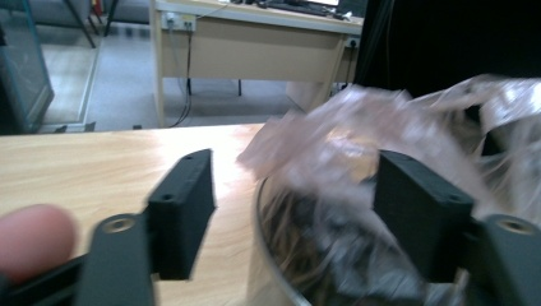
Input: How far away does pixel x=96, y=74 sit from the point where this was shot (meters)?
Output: The distance from the camera to pixel x=96, y=74 is 2.18 metres.
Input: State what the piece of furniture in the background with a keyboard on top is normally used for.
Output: Working at a computer
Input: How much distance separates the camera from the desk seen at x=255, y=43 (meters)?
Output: The camera sees the desk seen at x=255, y=43 at a depth of 1.62 metres.
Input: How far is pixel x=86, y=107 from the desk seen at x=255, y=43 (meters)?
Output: The 3D distance between pixel x=86, y=107 and the desk seen at x=255, y=43 comes to 1.15 metres.
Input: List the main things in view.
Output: Dark gripper fingers, crumpled clear plastic in a container, a light wooden surface, a rounded reddish object, and a desk with cables in the background.
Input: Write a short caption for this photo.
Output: A gripper reaches toward crumpled clear plastic spilling over the rim of a container in an office-like room.
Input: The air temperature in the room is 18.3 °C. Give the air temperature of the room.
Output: 18.3 °C
